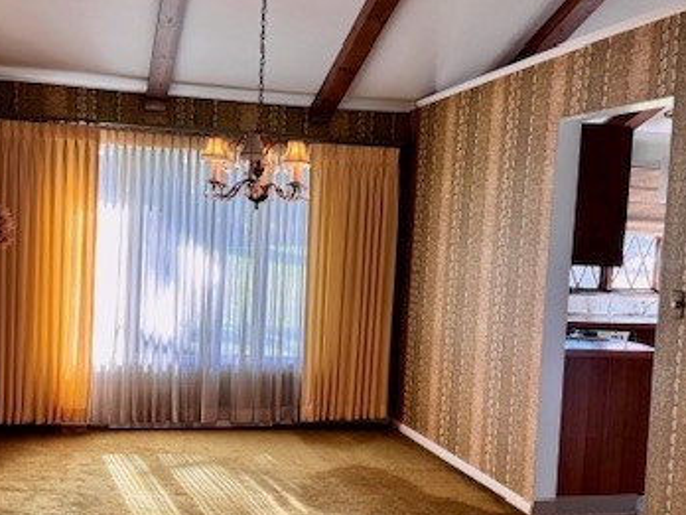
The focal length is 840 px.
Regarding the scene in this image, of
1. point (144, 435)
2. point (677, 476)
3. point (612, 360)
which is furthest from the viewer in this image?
point (144, 435)

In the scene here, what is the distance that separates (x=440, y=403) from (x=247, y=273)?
64.3 inches

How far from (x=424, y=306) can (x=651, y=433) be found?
7.83ft

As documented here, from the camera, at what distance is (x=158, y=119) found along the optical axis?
19.1 ft

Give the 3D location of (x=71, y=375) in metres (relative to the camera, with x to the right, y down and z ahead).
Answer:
(-1.86, 0.81, 5.58)

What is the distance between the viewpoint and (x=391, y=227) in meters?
6.19

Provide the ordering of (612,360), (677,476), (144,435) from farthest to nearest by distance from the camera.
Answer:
(144,435), (612,360), (677,476)

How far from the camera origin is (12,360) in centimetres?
546

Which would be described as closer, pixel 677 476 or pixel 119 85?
pixel 677 476

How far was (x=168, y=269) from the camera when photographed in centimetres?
578

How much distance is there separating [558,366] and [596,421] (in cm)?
40

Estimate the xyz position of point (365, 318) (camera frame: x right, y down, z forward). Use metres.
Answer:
(0.16, 0.45, 6.16)

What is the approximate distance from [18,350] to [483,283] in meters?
3.07

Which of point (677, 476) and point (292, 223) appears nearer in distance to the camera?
point (677, 476)

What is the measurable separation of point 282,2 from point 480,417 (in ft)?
8.70

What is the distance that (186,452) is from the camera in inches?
206

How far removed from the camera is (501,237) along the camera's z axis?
193 inches

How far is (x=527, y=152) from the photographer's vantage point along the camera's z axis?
184 inches

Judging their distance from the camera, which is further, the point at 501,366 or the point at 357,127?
the point at 357,127

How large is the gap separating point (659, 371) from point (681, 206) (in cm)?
69

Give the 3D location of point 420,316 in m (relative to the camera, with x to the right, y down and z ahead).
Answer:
(0.54, 0.42, 5.88)

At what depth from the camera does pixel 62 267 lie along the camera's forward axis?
5.52 meters

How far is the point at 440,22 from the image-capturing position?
493cm
